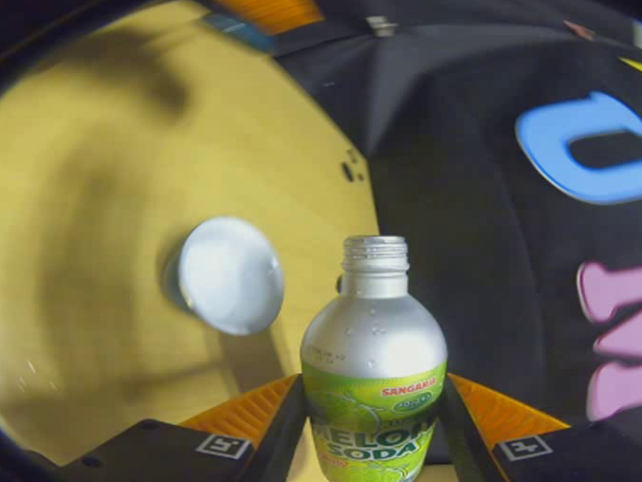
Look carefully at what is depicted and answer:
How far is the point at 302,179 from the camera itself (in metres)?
0.35

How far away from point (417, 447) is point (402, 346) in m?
0.07

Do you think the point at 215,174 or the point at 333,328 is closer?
the point at 333,328

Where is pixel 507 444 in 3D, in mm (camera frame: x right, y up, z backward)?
(54, -69, -50)

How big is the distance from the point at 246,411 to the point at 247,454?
36 mm

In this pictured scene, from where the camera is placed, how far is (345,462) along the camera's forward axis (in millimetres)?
96

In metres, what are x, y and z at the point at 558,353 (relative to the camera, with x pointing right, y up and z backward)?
(0.364, -0.185, -0.294)

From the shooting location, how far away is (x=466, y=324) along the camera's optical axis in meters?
0.41

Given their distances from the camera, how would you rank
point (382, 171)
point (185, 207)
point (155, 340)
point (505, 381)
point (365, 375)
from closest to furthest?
point (365, 375) < point (155, 340) < point (185, 207) < point (505, 381) < point (382, 171)

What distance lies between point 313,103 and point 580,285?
0.55m

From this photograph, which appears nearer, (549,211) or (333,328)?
(333,328)

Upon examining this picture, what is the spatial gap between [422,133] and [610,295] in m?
0.51

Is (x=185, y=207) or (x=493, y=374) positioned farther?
(x=493, y=374)

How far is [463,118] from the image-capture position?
0.49m

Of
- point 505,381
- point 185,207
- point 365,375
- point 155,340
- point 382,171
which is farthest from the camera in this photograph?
point 382,171

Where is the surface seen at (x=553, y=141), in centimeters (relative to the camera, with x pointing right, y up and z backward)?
(42.0, 25.0, -37.4)

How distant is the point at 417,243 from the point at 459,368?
266mm

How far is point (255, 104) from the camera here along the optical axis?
0.29 m

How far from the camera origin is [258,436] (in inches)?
2.93

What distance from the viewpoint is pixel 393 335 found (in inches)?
3.85

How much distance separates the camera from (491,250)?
16.63 inches

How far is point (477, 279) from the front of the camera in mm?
424

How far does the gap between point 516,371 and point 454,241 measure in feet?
0.92
